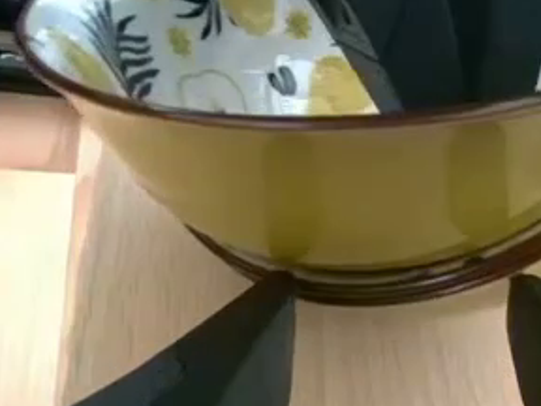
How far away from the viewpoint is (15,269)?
0.323 m

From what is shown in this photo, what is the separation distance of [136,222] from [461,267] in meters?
0.278

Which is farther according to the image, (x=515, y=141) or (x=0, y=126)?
(x=0, y=126)

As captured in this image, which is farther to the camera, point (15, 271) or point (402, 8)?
point (15, 271)

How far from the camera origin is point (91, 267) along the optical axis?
33.2 centimetres

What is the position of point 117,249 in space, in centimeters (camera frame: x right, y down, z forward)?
(-8.1, 2.5, 34.2)

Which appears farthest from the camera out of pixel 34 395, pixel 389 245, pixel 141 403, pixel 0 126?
pixel 0 126

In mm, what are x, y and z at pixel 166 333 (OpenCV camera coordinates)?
(-52, 66, 317)

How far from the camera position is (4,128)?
37.8 cm

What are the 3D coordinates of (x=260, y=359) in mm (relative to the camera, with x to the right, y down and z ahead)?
(-1, 21, 82)

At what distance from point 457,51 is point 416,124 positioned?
0.013m

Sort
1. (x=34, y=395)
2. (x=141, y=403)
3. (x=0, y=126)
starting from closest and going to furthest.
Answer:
(x=141, y=403)
(x=34, y=395)
(x=0, y=126)

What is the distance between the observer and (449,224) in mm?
92

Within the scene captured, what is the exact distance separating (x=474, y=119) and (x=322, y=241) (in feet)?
0.107

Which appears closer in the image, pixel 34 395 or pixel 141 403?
pixel 141 403

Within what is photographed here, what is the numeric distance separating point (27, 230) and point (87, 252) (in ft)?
0.109

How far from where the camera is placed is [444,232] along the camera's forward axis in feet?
0.306

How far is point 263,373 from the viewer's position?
84 millimetres

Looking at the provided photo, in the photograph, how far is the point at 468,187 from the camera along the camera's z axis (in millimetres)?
86

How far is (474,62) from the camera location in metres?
0.082

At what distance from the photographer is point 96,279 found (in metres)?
0.328

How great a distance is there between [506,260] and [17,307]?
0.268 metres

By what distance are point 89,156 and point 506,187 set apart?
0.324m
